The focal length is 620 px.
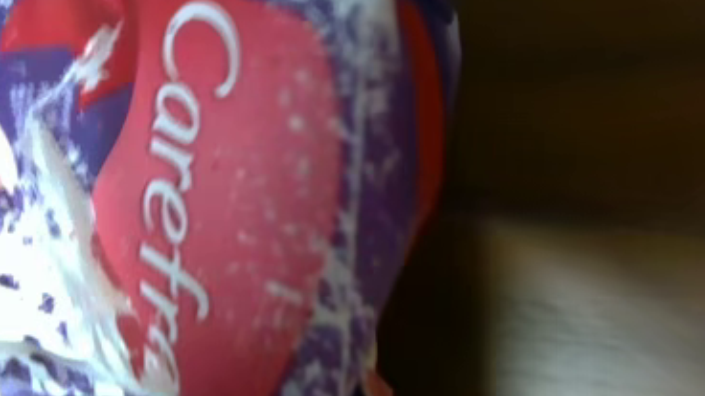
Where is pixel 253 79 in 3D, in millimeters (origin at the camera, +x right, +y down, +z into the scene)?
(-10, -13, 64)

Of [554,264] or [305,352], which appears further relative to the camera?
[554,264]

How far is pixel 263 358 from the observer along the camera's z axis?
0.226 feet

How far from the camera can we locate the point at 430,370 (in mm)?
124

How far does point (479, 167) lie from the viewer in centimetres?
11.1

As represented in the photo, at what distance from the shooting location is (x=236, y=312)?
69mm

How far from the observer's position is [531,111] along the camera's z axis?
106 mm

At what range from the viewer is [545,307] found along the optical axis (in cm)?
11.4

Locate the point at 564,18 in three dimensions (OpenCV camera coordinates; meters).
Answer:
(0.032, -0.028, 0.101)

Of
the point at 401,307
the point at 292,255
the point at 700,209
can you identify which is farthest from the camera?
the point at 401,307

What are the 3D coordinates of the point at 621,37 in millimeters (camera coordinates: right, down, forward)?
(40, -24, 99)

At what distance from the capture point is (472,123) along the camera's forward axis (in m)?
0.110

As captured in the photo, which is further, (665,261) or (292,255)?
(665,261)

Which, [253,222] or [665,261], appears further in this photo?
[665,261]

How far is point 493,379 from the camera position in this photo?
120 mm

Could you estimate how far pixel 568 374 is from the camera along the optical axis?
115 millimetres

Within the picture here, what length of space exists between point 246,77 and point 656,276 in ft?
0.248

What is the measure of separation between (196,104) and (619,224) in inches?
2.84

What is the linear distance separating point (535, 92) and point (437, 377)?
56 mm

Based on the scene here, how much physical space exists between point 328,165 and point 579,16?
5.7 centimetres

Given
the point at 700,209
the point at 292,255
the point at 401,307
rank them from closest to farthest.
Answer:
the point at 292,255, the point at 700,209, the point at 401,307

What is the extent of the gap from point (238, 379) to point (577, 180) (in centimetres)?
6.4
